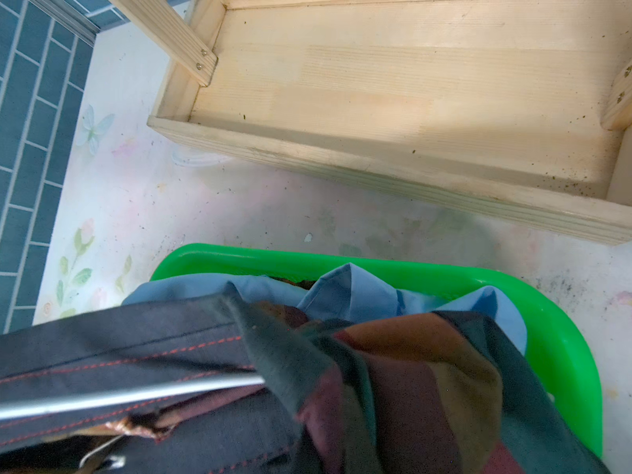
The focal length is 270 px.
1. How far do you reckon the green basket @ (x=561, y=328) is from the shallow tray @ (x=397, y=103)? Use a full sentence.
Measured point to point, the green basket @ (x=561, y=328) and the shallow tray @ (x=397, y=103) are 10.3 inches apart.
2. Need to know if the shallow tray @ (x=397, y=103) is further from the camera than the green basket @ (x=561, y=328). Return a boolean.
True
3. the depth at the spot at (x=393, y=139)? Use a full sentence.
The picture puts the spot at (x=393, y=139) at a depth of 12.1 inches.
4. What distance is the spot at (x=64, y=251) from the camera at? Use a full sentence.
As far as I can tell, the spot at (x=64, y=251) is 20.8 inches from the camera.
